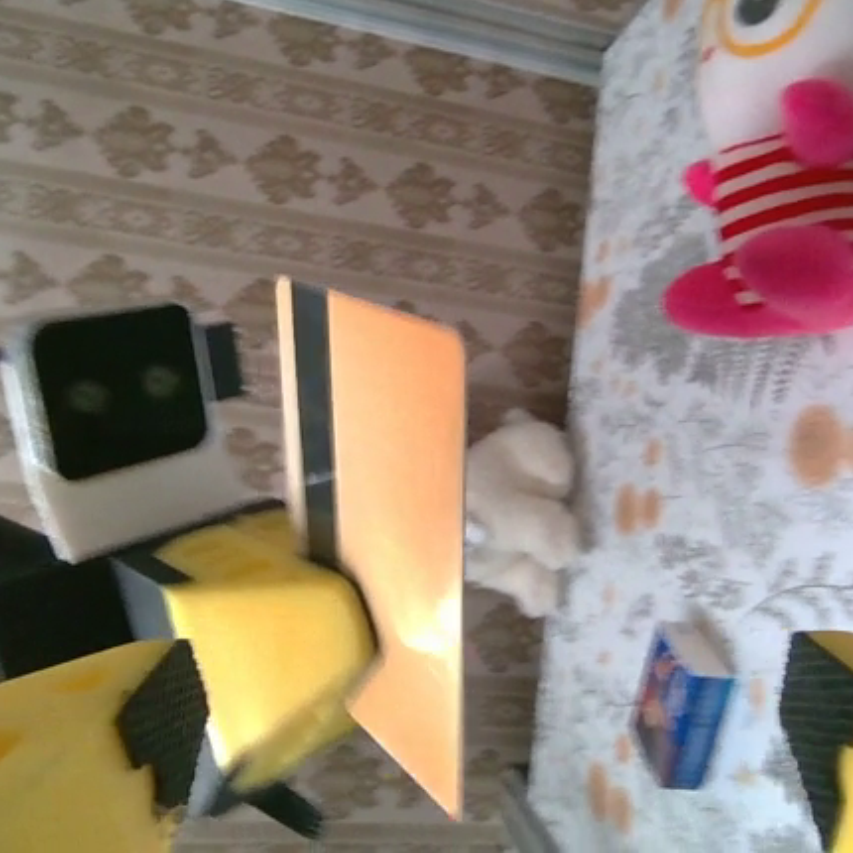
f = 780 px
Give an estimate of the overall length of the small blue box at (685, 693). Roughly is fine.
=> Looks like 85 mm.
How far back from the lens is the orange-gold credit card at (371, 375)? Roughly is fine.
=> Maybe 122 mm.
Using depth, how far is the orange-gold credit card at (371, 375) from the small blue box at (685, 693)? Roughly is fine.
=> Just about 358 mm.
